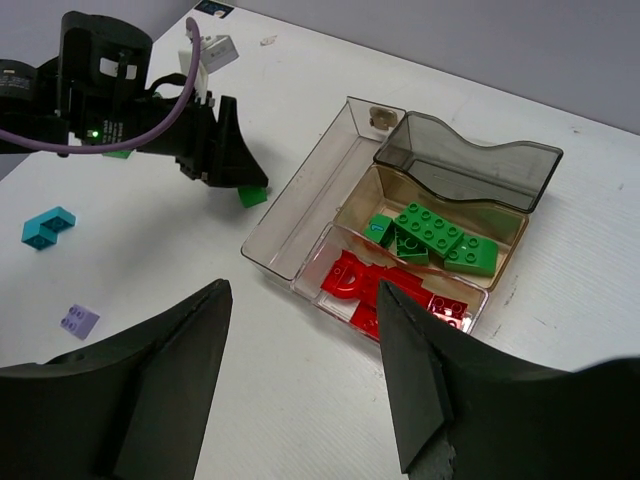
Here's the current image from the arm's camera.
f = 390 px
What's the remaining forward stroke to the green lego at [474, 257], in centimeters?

14.4

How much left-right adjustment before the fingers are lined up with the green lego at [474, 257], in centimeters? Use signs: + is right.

15.1

